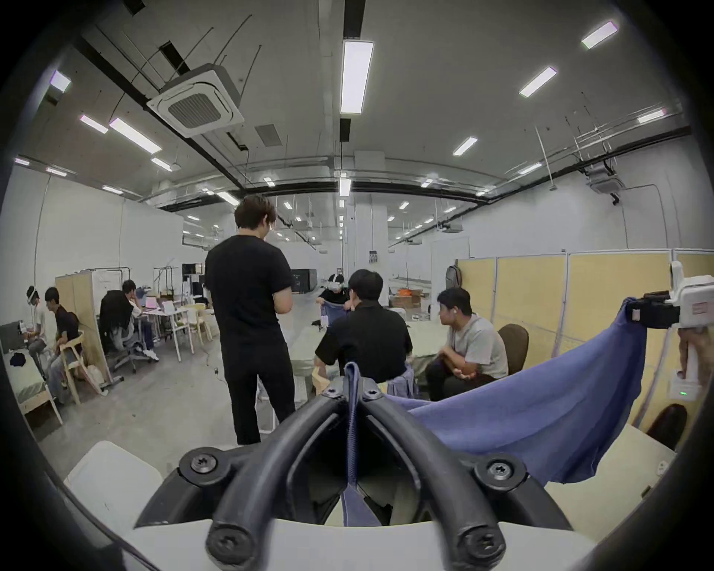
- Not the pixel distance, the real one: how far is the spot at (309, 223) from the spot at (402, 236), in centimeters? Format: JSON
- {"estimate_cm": 355.6}
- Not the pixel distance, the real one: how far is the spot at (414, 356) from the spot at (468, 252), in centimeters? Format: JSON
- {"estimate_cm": 206.0}
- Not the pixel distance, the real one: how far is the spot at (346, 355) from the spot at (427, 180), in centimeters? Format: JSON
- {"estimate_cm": 666.6}
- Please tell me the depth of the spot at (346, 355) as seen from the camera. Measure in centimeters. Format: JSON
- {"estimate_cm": 106.3}
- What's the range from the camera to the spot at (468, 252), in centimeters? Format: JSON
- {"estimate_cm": 295.2}
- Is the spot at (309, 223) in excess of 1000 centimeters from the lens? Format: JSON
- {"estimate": false}
